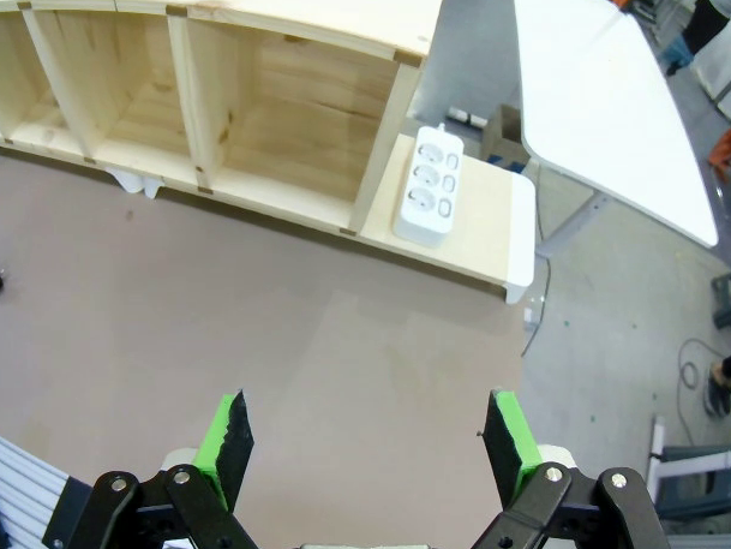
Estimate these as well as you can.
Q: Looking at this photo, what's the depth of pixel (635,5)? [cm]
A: 363.6
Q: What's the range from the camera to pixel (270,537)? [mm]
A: 428
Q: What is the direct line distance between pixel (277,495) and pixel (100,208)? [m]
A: 0.464
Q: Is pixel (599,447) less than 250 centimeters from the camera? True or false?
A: True
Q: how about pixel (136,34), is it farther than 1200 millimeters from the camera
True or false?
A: False
